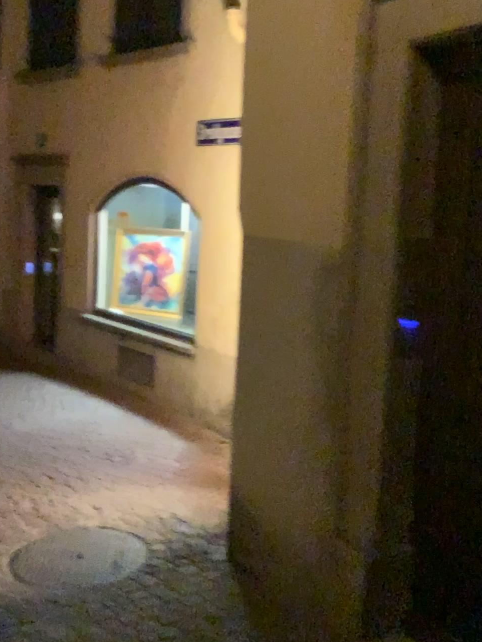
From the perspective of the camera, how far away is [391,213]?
3035 mm

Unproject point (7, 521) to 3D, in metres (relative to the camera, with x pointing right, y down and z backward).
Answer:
(-1.35, 1.16, -4.70)

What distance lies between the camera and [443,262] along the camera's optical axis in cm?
303

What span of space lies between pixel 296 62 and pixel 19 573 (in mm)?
2807

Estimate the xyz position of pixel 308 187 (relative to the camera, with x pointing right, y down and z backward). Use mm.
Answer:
(307, -611, -3676)

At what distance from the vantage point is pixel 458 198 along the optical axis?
117 inches

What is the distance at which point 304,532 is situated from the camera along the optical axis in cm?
368

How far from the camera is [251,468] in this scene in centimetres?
410

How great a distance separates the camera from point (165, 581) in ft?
13.0

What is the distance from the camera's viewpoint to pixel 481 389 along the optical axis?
9.82 ft

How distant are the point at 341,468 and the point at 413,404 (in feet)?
1.43

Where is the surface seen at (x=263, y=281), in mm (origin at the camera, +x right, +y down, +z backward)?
(106, -191, -3852)

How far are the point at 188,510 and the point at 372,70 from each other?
9.52 feet

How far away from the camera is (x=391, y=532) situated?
3265mm

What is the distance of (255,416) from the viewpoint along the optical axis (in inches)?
158
